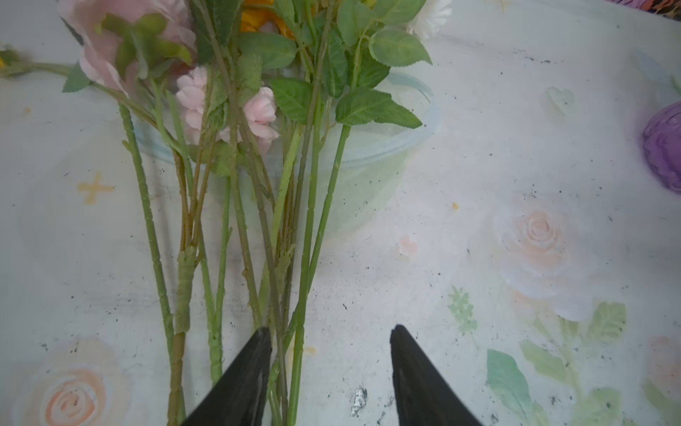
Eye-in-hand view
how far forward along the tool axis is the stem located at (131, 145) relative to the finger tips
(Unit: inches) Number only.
4.6
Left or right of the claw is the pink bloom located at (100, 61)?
left
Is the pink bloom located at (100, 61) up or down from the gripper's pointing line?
up
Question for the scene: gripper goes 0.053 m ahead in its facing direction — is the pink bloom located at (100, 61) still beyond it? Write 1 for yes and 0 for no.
1
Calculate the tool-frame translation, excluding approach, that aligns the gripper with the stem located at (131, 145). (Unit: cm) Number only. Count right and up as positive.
[-14.6, 4.5]
